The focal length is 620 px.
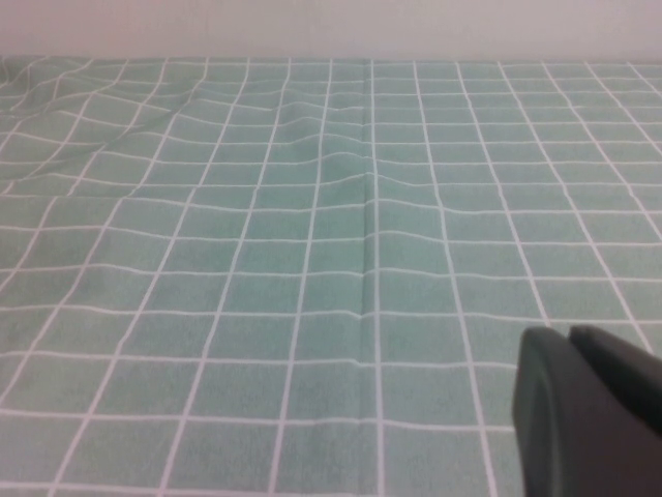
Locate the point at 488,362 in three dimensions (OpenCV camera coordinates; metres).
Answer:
(0.087, 0.057, 0.330)

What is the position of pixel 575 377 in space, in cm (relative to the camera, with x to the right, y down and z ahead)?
(3.3, 1.6, 8.1)

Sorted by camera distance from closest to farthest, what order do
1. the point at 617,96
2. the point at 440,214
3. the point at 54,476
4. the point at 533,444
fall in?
the point at 533,444, the point at 54,476, the point at 440,214, the point at 617,96

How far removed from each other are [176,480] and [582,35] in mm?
657

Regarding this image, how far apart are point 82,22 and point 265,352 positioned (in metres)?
0.562

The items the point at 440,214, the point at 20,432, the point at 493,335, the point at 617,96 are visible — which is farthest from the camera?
the point at 617,96

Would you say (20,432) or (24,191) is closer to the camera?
(20,432)

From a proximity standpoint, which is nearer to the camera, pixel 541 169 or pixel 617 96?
pixel 541 169

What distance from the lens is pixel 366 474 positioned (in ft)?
0.907

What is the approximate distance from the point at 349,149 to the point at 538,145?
6.39 inches

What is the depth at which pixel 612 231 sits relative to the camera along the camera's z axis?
0.429 meters

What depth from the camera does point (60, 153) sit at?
0.552m

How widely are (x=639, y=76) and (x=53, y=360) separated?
634 millimetres

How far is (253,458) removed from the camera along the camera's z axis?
286 mm

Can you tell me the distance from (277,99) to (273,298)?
1.053ft

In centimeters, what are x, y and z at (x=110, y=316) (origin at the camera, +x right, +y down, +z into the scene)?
(-12.5, 3.6, 36.9)

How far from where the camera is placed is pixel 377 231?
434 millimetres

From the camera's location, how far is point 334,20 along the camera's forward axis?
2.339ft

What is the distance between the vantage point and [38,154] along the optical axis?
0.551m

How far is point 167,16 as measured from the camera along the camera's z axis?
2.363 feet

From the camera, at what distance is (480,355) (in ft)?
1.096

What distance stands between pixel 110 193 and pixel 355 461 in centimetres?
30.5

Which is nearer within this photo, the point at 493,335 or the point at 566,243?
the point at 493,335
